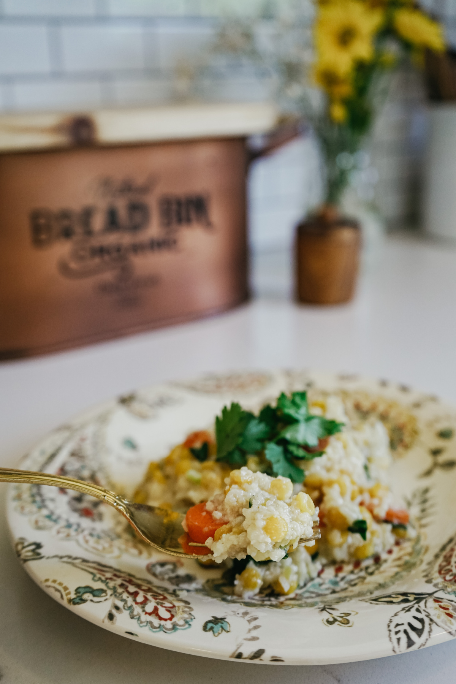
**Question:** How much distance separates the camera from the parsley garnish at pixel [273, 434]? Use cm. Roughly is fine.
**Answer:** 55 centimeters or so.

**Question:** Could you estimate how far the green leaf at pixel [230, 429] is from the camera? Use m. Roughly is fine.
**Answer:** Around 0.55 meters.

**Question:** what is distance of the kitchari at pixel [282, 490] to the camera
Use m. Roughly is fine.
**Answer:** It's 0.50 meters away.

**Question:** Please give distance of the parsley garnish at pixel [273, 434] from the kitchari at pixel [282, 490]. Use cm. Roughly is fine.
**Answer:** Somewhere around 6 centimeters.

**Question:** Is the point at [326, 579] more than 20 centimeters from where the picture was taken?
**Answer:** yes

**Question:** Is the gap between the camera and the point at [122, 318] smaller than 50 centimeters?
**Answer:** no

